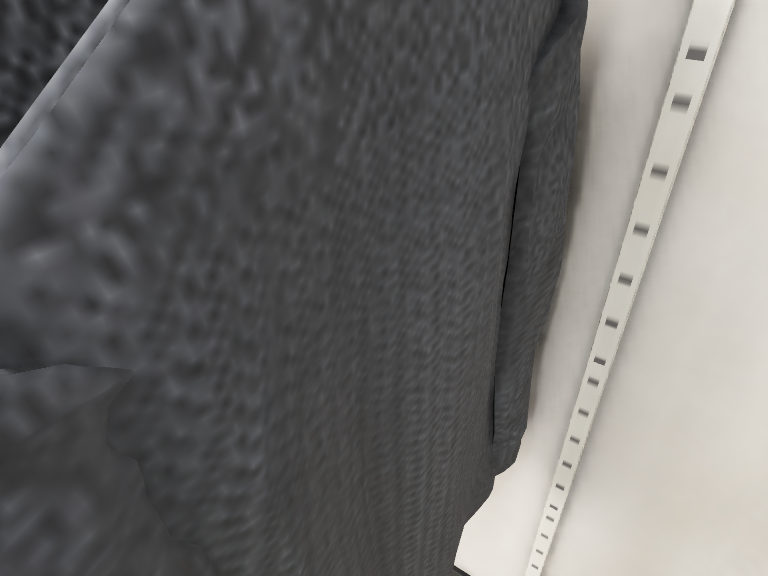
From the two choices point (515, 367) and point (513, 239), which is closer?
point (513, 239)

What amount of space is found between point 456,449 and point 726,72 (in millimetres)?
347

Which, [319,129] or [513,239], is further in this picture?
[513,239]

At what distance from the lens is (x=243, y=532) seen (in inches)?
8.50

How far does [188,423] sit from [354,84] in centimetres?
12.6

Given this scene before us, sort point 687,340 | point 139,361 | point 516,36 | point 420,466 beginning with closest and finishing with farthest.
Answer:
point 139,361 → point 516,36 → point 420,466 → point 687,340

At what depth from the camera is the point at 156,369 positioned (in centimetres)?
15.2

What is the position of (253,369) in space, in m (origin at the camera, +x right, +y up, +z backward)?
(-0.045, -0.028, -0.185)

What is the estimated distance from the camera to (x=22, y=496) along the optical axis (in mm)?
131

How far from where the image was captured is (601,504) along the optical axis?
2.439 ft

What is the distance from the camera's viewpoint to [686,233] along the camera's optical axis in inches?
18.28

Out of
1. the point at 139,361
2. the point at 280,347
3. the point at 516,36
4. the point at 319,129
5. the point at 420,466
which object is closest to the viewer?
the point at 139,361

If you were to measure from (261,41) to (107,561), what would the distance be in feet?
0.511

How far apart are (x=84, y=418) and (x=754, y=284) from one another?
1.664 feet

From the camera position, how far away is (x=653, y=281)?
50.8cm

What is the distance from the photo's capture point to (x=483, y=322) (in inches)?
14.81

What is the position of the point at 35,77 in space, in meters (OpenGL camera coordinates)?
(-0.127, 0.076, -0.194)

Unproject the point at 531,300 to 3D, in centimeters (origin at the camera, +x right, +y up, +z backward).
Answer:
(13.6, -1.1, -49.1)

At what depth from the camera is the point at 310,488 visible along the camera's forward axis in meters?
0.259

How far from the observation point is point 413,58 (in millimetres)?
212

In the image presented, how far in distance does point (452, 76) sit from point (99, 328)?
17.7 cm

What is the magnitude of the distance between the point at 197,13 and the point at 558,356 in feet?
1.908
